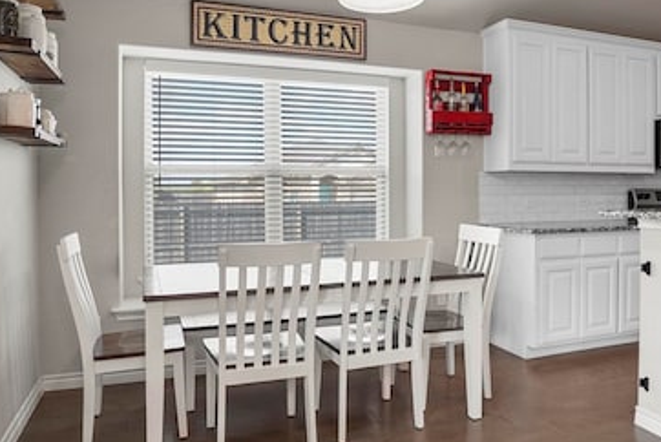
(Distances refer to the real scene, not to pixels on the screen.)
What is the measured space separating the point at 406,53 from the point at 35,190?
261 cm

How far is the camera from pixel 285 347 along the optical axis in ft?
9.00

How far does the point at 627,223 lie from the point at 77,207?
409 cm

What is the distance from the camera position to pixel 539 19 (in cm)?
428

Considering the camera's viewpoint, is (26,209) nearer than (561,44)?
Yes

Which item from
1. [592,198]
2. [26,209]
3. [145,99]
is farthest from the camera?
[592,198]

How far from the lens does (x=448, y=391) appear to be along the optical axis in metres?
3.36

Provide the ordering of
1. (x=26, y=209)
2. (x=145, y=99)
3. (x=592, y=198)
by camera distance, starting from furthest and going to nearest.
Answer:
(x=592, y=198), (x=145, y=99), (x=26, y=209)

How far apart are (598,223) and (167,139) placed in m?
3.47

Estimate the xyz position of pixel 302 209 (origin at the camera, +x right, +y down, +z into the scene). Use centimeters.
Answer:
(-20, -9, 418)

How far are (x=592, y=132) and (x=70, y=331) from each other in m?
3.91

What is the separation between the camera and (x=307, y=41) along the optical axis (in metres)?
3.84

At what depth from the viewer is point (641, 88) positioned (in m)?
4.39

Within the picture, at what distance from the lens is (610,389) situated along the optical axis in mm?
3311

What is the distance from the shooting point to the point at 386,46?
4.06m

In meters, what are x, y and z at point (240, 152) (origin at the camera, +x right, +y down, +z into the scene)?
(-0.62, -0.49, 3.99)

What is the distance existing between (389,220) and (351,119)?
32.8 inches

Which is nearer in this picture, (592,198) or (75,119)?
(75,119)

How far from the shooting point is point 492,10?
159 inches

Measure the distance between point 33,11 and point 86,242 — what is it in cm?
150

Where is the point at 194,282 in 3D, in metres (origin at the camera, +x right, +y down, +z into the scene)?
(-0.64, 0.29, 2.78)

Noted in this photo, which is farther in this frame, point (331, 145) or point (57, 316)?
point (331, 145)

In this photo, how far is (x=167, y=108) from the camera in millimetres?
3820
